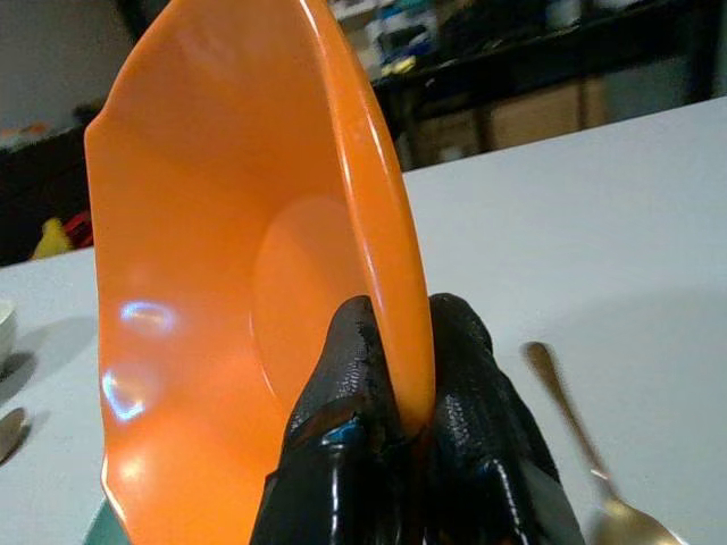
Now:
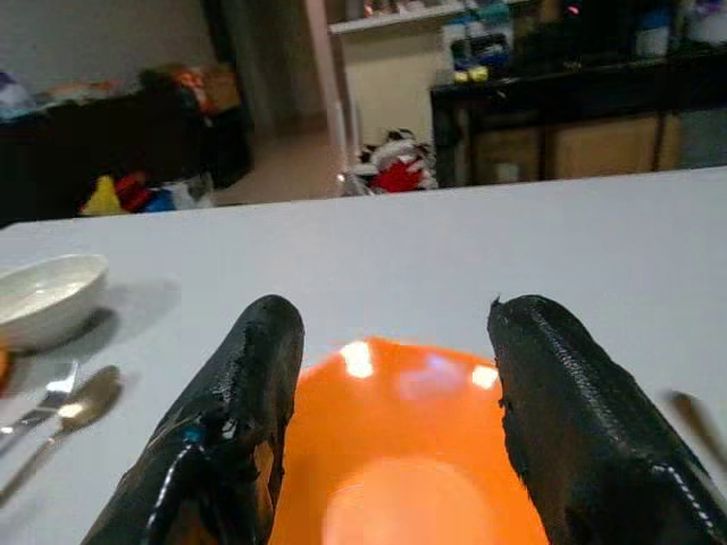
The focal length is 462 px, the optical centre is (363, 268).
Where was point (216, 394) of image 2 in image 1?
on the gripper
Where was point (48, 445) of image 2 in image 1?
out of view
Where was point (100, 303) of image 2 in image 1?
[18, 348]
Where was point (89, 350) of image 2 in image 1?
[3, 397]
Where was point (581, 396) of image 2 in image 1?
on the gripper
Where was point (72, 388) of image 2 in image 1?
out of view
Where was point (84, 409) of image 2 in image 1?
out of view
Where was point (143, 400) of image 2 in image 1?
[49, 437]
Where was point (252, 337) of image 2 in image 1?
on the gripper
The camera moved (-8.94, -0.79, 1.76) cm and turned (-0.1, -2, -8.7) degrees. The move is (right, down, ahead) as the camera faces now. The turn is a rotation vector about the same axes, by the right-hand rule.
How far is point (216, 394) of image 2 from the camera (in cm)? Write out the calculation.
Match in image 1: it moves with the camera, so can't triangulate
Depth ≈ 6.3 cm
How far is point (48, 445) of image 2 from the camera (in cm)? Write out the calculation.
Match in image 1: out of view, so can't triangulate
Depth ≈ 35.7 cm
